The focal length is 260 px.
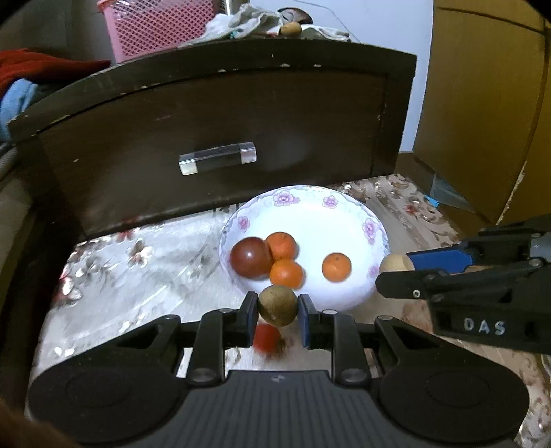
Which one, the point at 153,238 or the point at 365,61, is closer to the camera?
the point at 365,61

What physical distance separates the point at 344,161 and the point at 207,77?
0.216 meters

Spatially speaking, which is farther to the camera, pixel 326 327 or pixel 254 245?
pixel 254 245

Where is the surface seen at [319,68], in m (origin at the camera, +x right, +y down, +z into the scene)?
(0.049, -0.194, 0.241)

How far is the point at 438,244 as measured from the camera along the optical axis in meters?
0.288

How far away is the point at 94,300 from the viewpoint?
248 mm

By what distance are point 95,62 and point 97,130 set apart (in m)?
0.241

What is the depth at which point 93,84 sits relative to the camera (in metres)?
0.179

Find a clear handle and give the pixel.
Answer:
(218, 163)

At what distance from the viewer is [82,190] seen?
259 mm

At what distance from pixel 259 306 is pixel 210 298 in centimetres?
13.4

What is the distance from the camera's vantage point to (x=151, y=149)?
0.850 ft

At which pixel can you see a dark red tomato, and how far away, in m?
(250, 257), 0.240 m

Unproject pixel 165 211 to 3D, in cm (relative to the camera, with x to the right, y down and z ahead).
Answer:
(-15.0, -3.8, 32.3)

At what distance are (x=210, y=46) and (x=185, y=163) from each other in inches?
5.29

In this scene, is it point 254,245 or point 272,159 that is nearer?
point 254,245

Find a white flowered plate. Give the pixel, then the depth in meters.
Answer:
(344, 207), 0.308 meters

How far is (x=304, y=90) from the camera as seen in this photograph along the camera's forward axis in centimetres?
25.9

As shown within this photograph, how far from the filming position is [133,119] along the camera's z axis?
0.227 metres

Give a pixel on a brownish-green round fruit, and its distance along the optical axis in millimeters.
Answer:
(277, 306), 139 millimeters

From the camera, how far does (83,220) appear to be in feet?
0.942

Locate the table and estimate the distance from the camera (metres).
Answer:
(103, 276), 0.272 metres
